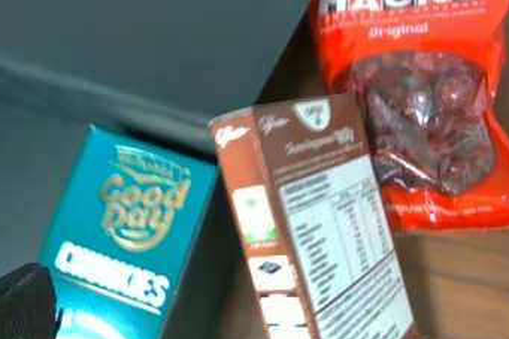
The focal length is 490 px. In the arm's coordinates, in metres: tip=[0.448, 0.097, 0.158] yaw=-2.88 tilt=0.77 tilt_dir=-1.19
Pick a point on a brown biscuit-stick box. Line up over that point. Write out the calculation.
Brown biscuit-stick box: pixel (291, 145)
Spot straight below the gripper: (305, 296)
Gap right in the picture ≈ -0.005 m
Gap up in the picture ≈ 0.052 m
Picture right, in the arm's axes = (cos(yaw), sin(yaw)) = (cos(-2.88), sin(-2.88)) = (-0.966, -0.259)
Picture up, in the arm's axes = (-sin(yaw), cos(yaw)) = (0.259, -0.966)
Move = gap right × picture right + gap up × picture up = -0.005 × (-0.966, -0.259) + 0.052 × (0.259, -0.966) = (0.018, -0.049) m
Goal = tip + move = (0.448, 0.097) + (0.018, -0.049) = (0.466, 0.048) m
Distance to move = √(0.018² + (-0.049)²) = 0.052 m
Lined up before the move (within 0.02 m)? 0.052 ≥ 0.02, so no
